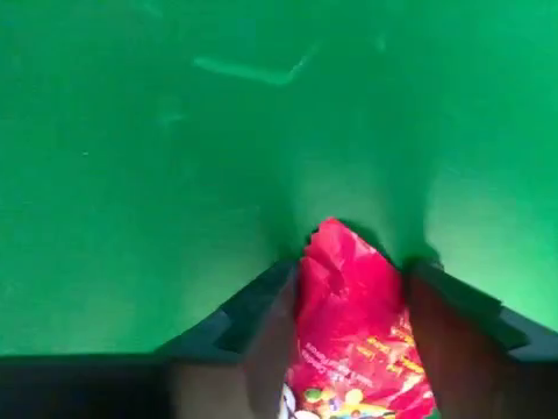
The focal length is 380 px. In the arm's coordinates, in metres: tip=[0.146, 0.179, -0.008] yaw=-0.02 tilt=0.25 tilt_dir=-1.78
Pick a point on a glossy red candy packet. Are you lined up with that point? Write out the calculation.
Glossy red candy packet: at (356, 374)
Where the gripper would land: (355, 273)
Offset right in the image ~ 0.000 m
Offset up in the image ~ -0.014 m
Image right, in the arm's axes = (cos(yaw), sin(yaw)) = (cos(-0.02), sin(-0.02)) = (1.000, -0.020)
Image up, in the arm's axes = (-sin(yaw), cos(yaw)) = (0.020, 1.000)
Move = offset right * image right + offset up * image up = 0.000 * (1.000, -0.020) + (-0.014) * (0.020, 1.000) = (0.000, -0.014) m
New position = tip + move = (0.146, 0.179) + (0.000, -0.014) = (0.146, 0.165) m
Distance to move = sqrt(0.000**2 + (-0.014)**2) = 0.014 m
Lined up (within 0.02 m)? 0.014 < 0.02, so yes
